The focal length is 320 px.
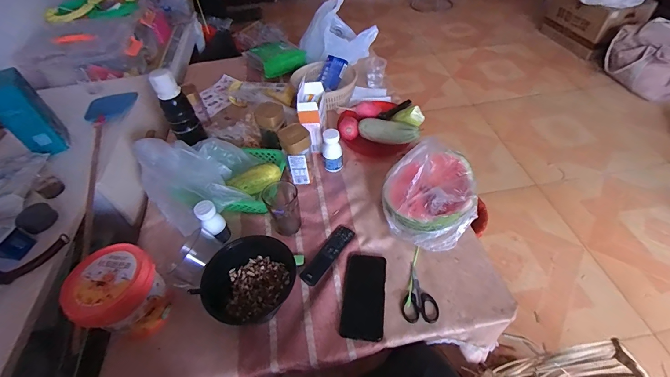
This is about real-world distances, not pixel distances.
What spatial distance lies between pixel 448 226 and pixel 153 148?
2.114 ft

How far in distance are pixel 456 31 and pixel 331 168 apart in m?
2.131

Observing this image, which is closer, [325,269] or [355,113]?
[325,269]

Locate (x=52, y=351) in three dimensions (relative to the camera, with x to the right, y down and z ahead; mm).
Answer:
(-534, 309, 613)

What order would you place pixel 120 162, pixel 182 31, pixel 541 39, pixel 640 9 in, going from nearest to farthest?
pixel 120 162 < pixel 182 31 < pixel 640 9 < pixel 541 39

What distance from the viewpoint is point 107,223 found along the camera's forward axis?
0.770 m

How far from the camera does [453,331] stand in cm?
56.7

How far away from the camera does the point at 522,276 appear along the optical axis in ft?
3.569

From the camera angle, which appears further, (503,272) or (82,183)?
(503,272)

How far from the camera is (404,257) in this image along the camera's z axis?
0.667 meters

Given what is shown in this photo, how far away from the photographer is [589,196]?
49.26 inches

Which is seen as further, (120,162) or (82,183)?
(120,162)

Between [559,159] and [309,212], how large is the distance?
1.187 meters

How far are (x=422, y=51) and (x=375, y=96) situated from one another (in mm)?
1514

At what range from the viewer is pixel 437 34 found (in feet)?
7.908

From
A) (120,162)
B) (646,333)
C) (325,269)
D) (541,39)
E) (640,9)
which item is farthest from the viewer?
(541,39)

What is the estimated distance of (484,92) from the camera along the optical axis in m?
1.766

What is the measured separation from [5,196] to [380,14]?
255.7cm

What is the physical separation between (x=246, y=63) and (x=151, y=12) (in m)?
0.438

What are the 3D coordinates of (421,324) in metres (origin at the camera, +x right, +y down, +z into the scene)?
(0.153, 0.242, 0.576)

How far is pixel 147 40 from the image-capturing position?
126.0 centimetres

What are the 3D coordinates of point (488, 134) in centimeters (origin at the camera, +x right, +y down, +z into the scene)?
(72.5, -25.5, 153.7)

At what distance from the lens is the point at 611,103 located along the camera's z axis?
5.393ft
